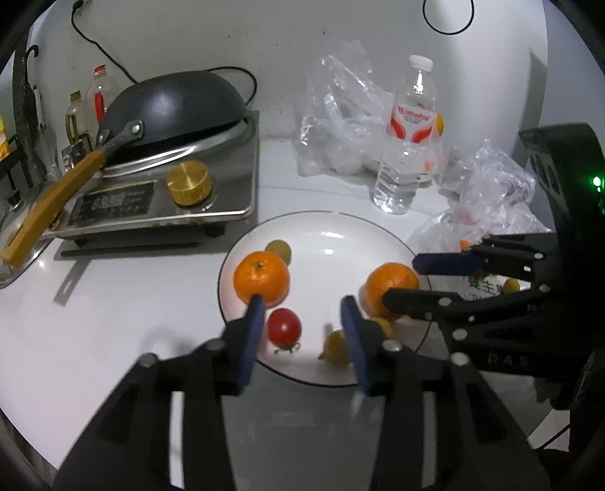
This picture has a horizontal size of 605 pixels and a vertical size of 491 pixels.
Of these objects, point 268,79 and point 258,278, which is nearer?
point 258,278

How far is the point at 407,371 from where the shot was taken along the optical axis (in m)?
0.06

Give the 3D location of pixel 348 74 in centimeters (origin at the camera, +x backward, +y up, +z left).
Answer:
(-26.4, 24.5, -6.9)

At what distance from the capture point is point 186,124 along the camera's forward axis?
260 millimetres

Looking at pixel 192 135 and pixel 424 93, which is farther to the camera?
pixel 192 135

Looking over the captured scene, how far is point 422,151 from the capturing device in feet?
0.82

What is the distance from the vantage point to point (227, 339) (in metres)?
0.08

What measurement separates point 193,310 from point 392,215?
278mm

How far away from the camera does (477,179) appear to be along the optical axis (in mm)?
260

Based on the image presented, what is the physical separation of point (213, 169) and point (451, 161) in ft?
1.31

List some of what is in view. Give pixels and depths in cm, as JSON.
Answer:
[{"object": "white plate", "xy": [333, 234], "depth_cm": 24.1}, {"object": "red tomato", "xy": [284, 327], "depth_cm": 14.6}]

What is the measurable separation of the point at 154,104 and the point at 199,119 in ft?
0.25

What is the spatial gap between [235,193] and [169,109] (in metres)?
0.19

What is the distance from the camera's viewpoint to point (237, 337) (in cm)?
8.4

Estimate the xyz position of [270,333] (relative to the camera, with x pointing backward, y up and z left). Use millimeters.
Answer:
(-146, -60, 20)

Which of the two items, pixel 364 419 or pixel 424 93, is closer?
pixel 364 419

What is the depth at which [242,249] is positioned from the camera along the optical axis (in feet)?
0.66

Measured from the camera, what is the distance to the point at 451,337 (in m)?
0.08
